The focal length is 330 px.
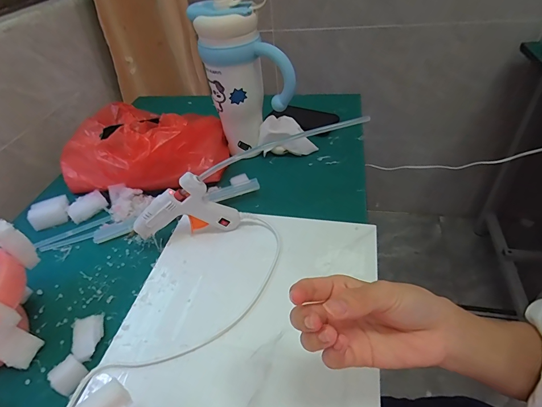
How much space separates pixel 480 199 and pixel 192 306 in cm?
134.4

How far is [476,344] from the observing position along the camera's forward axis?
0.778ft

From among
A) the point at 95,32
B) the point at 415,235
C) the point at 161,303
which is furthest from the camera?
the point at 415,235

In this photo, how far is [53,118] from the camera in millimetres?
771

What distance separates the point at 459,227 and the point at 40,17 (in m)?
1.586

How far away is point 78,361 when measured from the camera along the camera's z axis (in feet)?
1.192

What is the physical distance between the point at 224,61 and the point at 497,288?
4.065 ft

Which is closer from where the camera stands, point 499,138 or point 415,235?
point 499,138

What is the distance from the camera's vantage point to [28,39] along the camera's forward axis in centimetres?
69.8

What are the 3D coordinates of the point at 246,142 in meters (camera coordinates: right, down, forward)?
(-0.045, -0.114, 0.619)

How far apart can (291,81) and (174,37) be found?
1.776 ft

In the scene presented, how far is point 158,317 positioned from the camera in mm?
403

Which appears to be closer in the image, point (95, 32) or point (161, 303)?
point (161, 303)

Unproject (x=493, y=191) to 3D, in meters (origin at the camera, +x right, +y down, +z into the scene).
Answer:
(0.879, -0.048, 1.307)

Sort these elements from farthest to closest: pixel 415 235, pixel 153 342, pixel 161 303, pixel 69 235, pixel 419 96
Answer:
pixel 415 235 → pixel 419 96 → pixel 69 235 → pixel 161 303 → pixel 153 342

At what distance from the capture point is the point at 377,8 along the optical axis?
0.999 m

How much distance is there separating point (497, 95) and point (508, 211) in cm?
55.3

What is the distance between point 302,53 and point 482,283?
104.5 centimetres

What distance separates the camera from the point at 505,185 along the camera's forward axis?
126.5 centimetres

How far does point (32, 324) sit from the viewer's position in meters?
0.420

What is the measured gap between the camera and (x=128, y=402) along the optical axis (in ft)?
0.916

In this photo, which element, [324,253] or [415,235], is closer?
[324,253]

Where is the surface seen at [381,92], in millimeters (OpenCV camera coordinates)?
(384, -386, 1148)
